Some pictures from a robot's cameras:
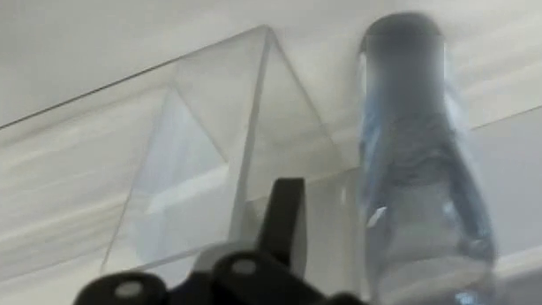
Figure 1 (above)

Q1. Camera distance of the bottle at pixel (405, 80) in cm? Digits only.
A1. 31.0

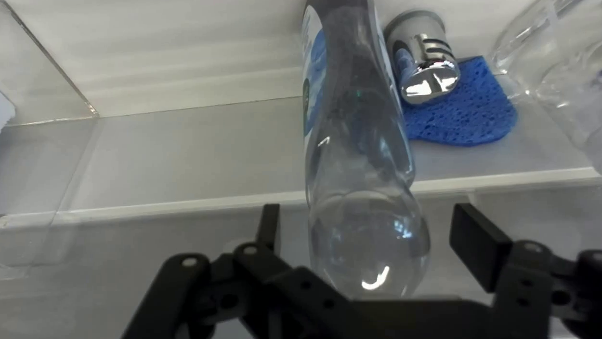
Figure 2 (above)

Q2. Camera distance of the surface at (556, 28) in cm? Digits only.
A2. 23.5

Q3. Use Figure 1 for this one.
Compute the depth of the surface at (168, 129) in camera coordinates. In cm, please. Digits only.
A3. 33.6

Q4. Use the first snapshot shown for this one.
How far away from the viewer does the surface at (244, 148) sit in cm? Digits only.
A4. 27.5

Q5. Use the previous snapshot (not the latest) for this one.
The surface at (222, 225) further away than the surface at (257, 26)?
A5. no

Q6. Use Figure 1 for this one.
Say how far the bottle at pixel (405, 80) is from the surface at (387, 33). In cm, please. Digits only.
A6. 3.9

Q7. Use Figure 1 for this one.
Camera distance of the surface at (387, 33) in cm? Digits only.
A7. 33.7

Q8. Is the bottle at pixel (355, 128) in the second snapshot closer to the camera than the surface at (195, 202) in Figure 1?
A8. yes

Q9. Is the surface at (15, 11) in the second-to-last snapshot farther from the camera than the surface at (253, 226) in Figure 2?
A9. yes

